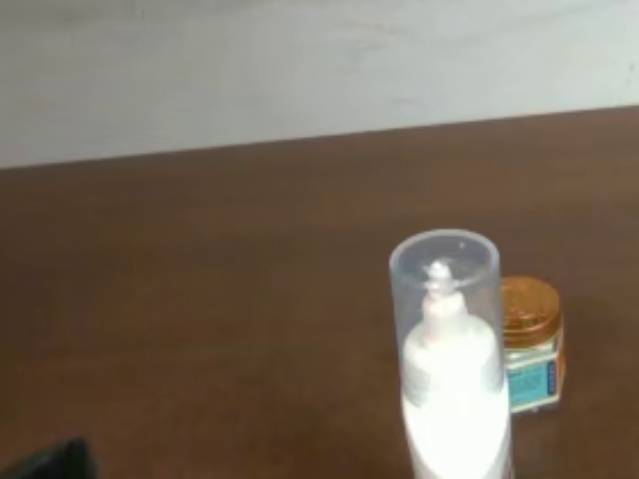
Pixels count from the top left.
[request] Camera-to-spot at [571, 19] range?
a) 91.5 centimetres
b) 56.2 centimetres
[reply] b)
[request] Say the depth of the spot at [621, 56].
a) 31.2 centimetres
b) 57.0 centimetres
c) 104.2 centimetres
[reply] b)
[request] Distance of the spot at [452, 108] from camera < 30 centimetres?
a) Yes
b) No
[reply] b)
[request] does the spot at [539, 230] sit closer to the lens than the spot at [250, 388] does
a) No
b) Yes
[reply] a)
